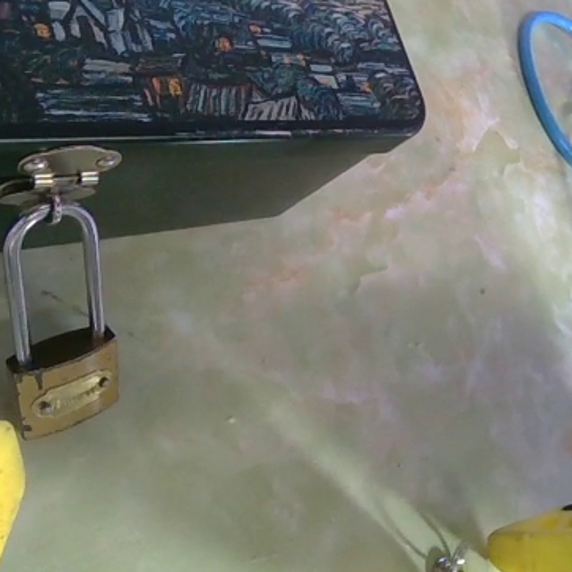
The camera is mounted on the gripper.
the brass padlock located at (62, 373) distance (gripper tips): 4 inches
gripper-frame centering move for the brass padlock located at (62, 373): Left 3 inches, down 2 inches
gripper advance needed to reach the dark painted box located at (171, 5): 4 inches
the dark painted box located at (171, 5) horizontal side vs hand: Left
